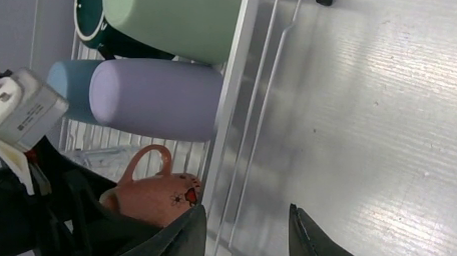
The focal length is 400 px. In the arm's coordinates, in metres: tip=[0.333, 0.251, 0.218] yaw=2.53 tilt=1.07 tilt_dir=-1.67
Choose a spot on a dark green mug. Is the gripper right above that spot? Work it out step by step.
Dark green mug: pixel (94, 31)
Spot straight below the gripper: (432, 189)
Error right in the image: about -0.260 m
Error up in the image: about 0.145 m
Image right, in the arm's axes = (cos(yaw), sin(yaw)) = (cos(2.53), sin(2.53)) = (-0.819, 0.574)
Image up, in the arm's axes = (-sin(yaw), cos(yaw)) = (-0.574, -0.819)
Move = error right * image right + error up * image up = -0.260 * (-0.819, 0.574) + 0.145 * (-0.574, -0.819) = (0.130, -0.268) m
New position = tip + move = (0.333, 0.251) + (0.130, -0.268) = (0.463, -0.017) m
Distance to move = sqrt(0.130^2 + (-0.268)^2) = 0.298 m
Lined up (within 0.02 m)? 0.298 >= 0.02, so no
